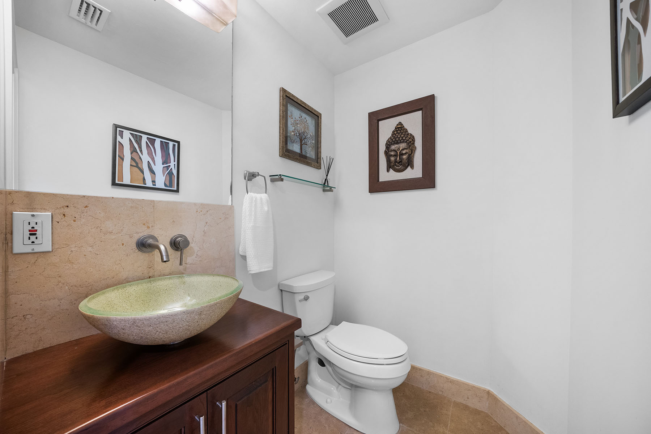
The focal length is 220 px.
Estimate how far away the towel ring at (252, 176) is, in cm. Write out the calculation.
Edge pixels: (247, 170), (247, 193)
Real size ≈ 12.9 cm
Size in pixels = 193 - 170 = 23 px
Depth = focal length × real size / size in pixels = 220 × 12.9 / 23 = 123.4 cm
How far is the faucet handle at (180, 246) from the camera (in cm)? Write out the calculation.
Edge pixels: (170, 239), (182, 264)
Real size ≈ 11.6 cm
Size in pixels = √((182 - 170)² + (264 - 239)²) = 28 px
Depth = focal length × real size / size in pixels = 220 × 11.6 / 28 = 91.1 cm
